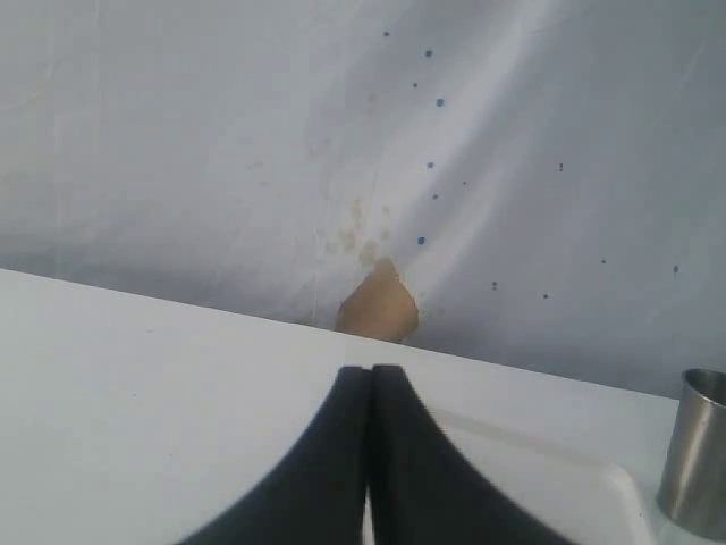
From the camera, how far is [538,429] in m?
0.610

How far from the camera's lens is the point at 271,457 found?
0.488 meters

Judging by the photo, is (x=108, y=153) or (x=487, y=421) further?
(x=108, y=153)

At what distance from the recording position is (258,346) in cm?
68.1

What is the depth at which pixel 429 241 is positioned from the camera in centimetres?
80.5

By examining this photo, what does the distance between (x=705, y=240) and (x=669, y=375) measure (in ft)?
0.677

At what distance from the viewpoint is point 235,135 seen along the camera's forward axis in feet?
2.570

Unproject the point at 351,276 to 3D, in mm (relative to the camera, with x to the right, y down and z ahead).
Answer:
(-15, 43, 824)

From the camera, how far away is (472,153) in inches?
30.38

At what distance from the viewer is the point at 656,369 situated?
833mm

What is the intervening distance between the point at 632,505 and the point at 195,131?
26.65 inches

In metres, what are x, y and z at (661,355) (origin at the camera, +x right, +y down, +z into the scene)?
(0.442, 0.159, 0.828)

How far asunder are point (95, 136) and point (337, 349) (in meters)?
0.457

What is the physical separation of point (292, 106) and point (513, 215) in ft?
1.129

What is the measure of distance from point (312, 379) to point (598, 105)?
20.21 inches

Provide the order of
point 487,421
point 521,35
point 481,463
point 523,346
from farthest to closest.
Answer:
point 523,346 → point 521,35 → point 487,421 → point 481,463

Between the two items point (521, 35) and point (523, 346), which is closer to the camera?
point (521, 35)

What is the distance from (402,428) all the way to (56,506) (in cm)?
40.8

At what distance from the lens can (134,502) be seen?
41.3 cm

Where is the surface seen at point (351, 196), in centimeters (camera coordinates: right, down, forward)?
(-1.4, -7.2, 79.5)

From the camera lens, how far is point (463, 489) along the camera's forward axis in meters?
0.072

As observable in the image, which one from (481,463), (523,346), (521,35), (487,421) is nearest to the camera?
(481,463)

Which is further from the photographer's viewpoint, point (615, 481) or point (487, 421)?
point (487, 421)
